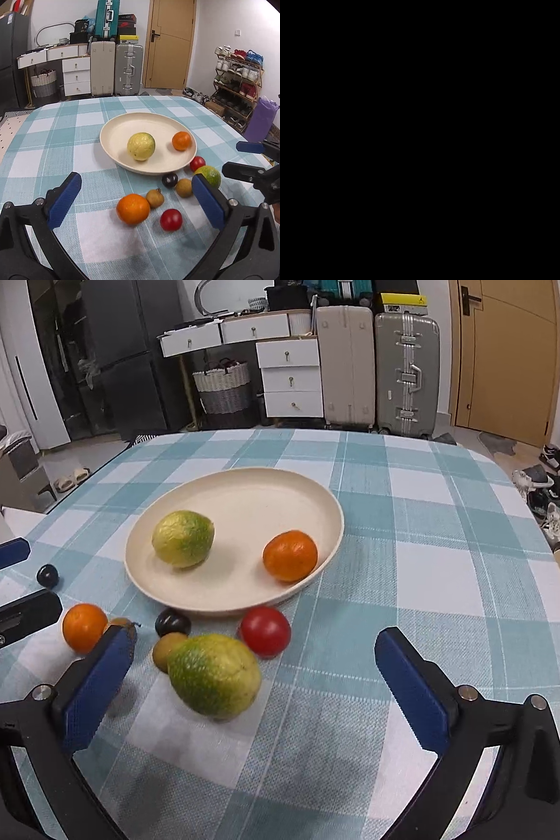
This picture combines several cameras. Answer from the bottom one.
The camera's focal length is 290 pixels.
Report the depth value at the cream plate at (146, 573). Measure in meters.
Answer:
Approximately 0.260 meters.
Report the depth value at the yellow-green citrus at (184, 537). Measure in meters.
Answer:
Approximately 0.241 meters.
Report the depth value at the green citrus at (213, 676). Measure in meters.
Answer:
Approximately 0.140 meters.
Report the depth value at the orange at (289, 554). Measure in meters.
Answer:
Approximately 0.222 meters.
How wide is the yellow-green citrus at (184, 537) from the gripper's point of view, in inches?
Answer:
Around 2.1 inches across.
